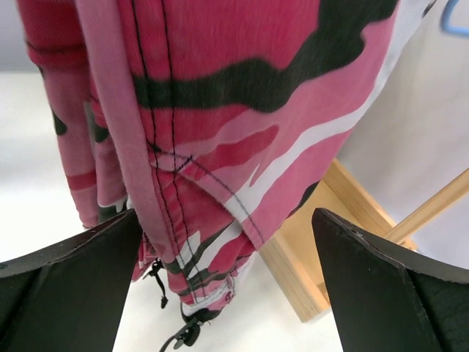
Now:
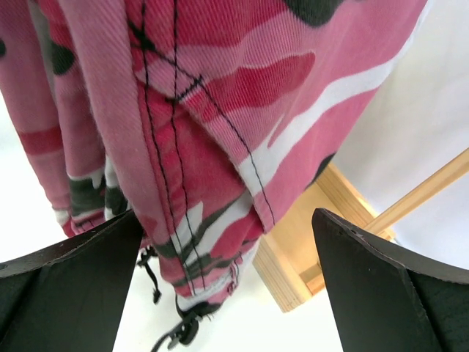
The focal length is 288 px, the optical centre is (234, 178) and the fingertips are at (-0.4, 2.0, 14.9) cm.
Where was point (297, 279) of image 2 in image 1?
[314, 288]
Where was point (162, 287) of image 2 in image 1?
[169, 294]
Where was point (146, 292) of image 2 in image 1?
[156, 299]
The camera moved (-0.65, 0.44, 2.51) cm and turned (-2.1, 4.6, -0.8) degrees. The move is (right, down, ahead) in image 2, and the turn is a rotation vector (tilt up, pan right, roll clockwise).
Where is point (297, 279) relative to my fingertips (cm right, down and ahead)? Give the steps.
Same point in image 1: (314, 288)
Lens distortion: small, but the parallax is too slight for a reliable depth
Estimated depth ≈ 35.0 cm
Right of the camera = (x - centre x) * depth / focal length = (297 - 234) * 35.0 / 288 = 7.7 cm
Down from the camera = (y - centre y) * depth / focal length = (279 - 178) * 35.0 / 288 = 12.3 cm
Offset = (right, down, depth) - fingertips = (7.7, 12.3, 35.0) - (-0.4, 2.0, 14.9) = (8.1, 10.3, 20.1) cm
Would closing now pinch that exact spot? no
